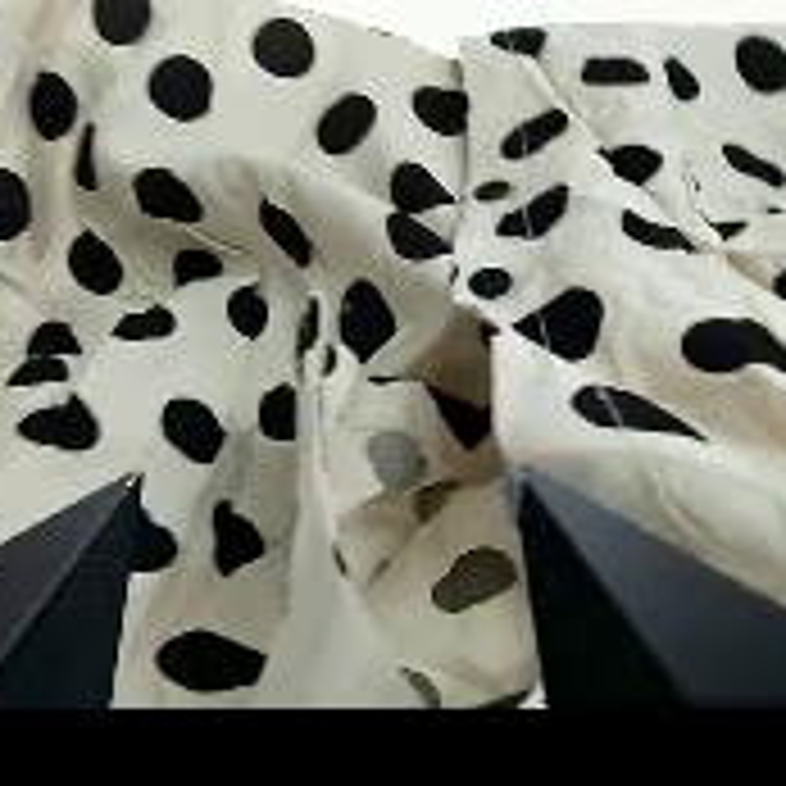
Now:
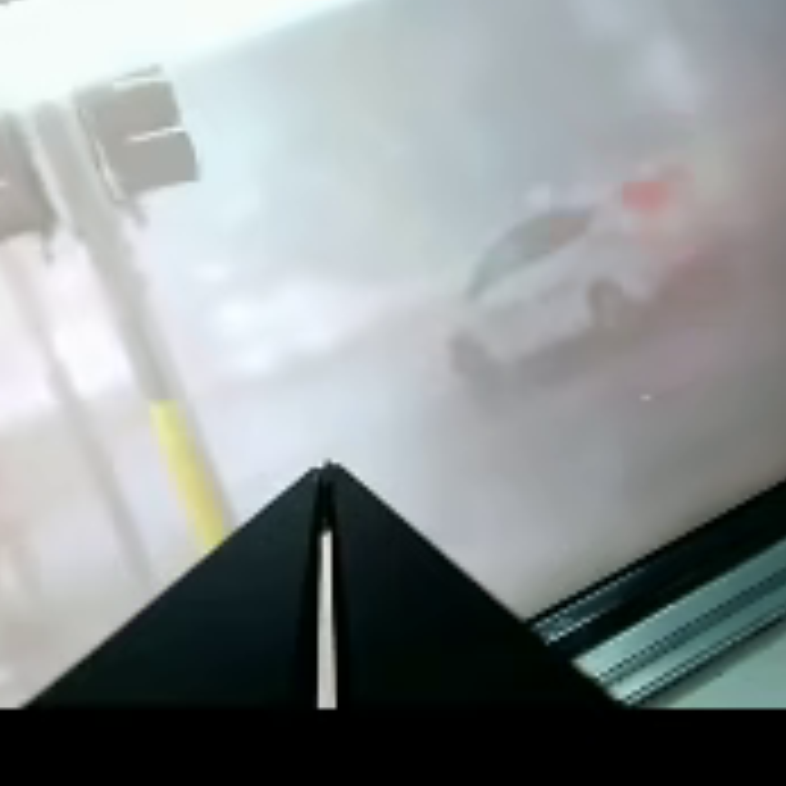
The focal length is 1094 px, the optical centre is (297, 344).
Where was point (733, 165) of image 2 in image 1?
out of view
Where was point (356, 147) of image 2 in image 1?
out of view
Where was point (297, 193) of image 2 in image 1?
out of view
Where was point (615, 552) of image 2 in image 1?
out of view
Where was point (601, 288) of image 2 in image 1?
out of view
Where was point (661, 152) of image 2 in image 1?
out of view
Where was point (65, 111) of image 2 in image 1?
out of view
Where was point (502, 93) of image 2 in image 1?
out of view
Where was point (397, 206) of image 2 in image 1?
out of view
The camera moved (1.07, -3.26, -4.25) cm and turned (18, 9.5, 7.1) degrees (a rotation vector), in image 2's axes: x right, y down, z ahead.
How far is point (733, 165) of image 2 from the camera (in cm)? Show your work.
In image 1: out of view, so can't triangulate
Depth by eye ≈ 60.9 cm
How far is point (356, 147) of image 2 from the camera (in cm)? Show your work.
In image 1: out of view, so can't triangulate
Depth by eye ≈ 55.3 cm
